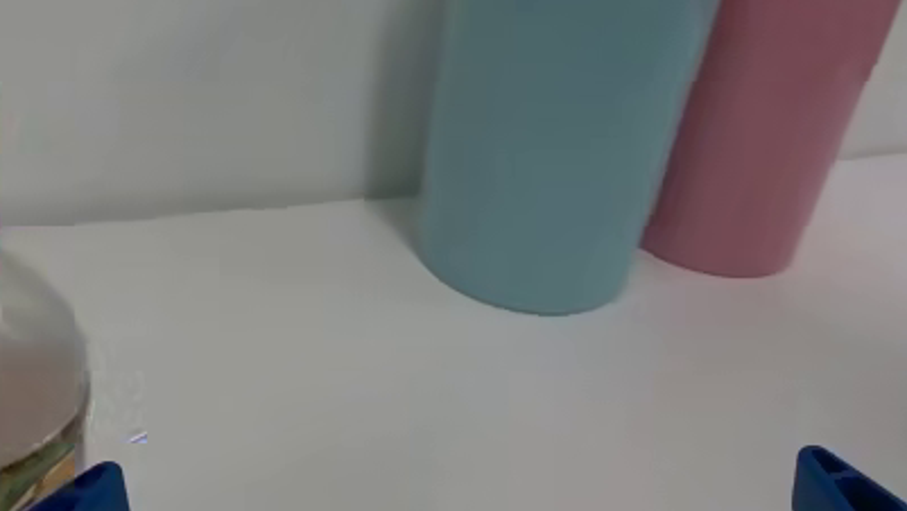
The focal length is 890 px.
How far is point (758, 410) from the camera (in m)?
0.49
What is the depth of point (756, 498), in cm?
42.4
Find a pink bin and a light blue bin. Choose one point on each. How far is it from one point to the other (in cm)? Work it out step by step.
Pink bin: pixel (790, 48), depth ≈ 56.5 cm
Light blue bin: pixel (564, 73), depth ≈ 48.4 cm
Gap in the image plane ≈ 15.6 cm
Depth gap = 56.5 - 48.4 = 8.1 cm
Straight-line distance = sqrt(gap in the image plane^2 + depth gap^2) = sqrt(15.6^2 + 8.1^2) = 17.6 cm
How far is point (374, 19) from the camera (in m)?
0.57
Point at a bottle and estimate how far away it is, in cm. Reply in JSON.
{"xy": [7, 369], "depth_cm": 19.8}
